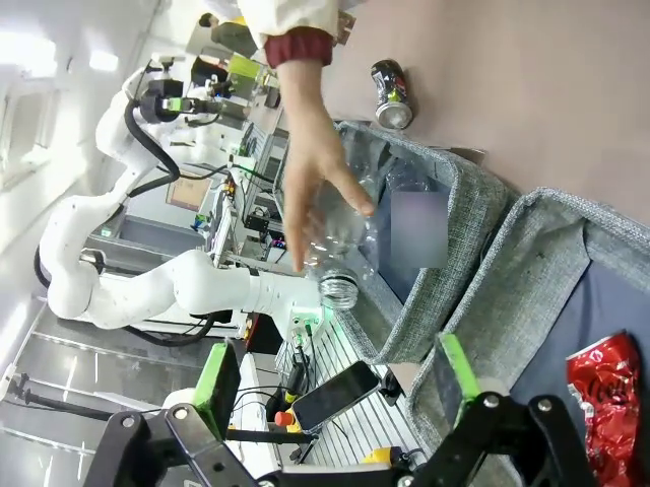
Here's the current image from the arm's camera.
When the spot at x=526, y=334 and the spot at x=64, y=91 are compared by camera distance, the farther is the spot at x=64, y=91.
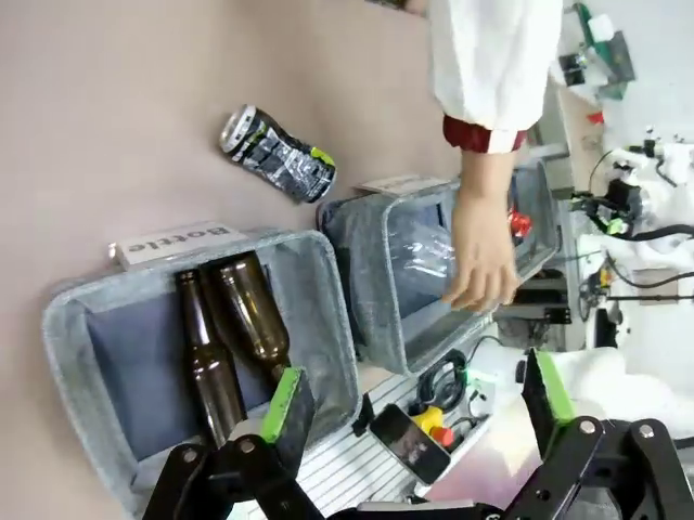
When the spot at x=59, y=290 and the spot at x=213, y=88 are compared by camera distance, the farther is the spot at x=213, y=88.
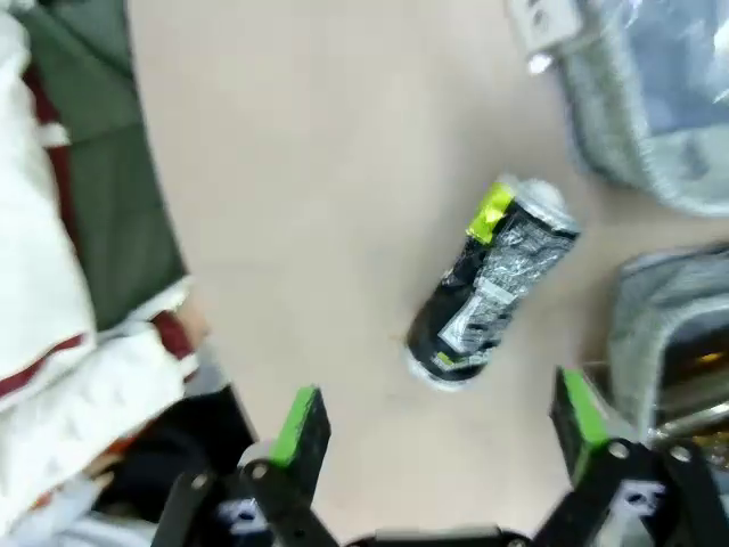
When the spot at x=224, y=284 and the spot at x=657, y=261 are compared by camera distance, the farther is the spot at x=224, y=284.
